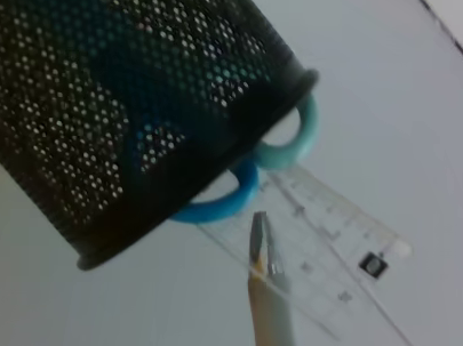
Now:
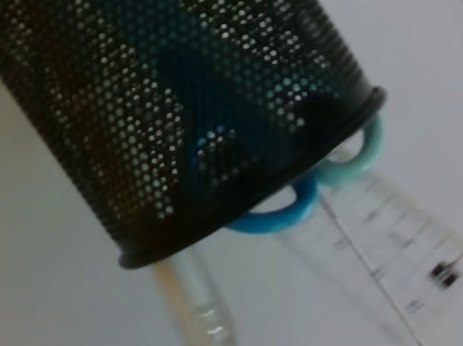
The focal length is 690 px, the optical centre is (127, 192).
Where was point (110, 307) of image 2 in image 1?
[90, 323]
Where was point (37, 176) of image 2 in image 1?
[8, 197]
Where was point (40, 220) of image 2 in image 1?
[14, 241]
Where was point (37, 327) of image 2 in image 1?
out of view
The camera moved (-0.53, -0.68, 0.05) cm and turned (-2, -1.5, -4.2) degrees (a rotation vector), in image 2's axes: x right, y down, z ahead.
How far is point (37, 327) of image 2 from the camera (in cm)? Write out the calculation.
Same point in image 1: out of view, so can't triangulate
Estimated depth ≈ 37.8 cm
